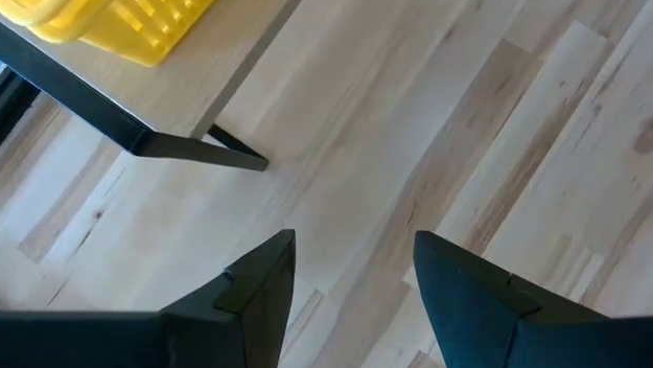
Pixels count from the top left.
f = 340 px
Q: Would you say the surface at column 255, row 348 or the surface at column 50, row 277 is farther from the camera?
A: the surface at column 50, row 277
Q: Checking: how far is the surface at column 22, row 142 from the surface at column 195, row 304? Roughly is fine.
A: 0.36 metres
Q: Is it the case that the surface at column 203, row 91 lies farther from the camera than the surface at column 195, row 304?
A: yes
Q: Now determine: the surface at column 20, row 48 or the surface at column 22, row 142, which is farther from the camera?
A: the surface at column 22, row 142
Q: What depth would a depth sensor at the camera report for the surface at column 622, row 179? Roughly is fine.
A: 0.29 metres
